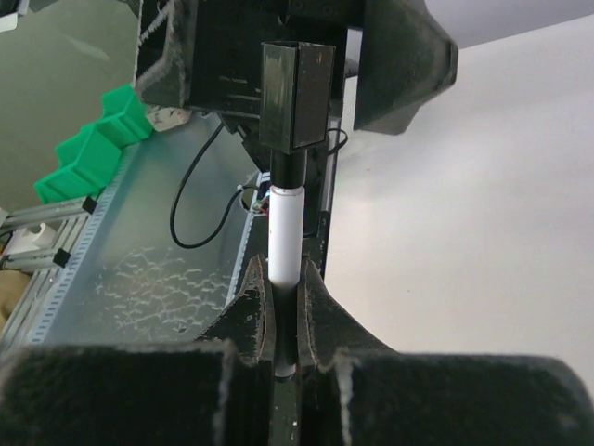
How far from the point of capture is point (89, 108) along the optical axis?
1.542 m

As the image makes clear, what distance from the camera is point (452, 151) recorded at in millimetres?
533

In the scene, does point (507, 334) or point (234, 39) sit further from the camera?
point (507, 334)

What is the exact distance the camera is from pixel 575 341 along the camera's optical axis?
35.6 cm

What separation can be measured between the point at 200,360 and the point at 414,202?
50.3cm

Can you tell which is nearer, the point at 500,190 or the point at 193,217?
the point at 500,190

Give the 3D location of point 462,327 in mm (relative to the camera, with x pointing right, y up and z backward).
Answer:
(165, -104, -400)

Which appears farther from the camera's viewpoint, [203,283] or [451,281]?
[203,283]

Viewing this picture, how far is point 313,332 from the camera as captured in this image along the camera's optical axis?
84mm

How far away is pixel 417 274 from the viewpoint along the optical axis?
1.482 feet

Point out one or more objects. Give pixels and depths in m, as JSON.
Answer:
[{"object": "white pen", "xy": [285, 243], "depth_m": 0.106}, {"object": "black pen cap", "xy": [296, 95], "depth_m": 0.083}]

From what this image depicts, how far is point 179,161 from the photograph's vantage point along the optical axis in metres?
0.778

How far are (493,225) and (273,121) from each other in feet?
1.401

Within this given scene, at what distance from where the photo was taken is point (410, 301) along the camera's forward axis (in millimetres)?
437

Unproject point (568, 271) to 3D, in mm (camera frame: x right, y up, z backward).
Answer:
(265, -48, -391)

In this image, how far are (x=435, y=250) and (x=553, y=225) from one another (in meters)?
0.122

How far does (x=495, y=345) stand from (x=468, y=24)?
0.542 meters

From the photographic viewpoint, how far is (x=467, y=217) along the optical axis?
468 mm
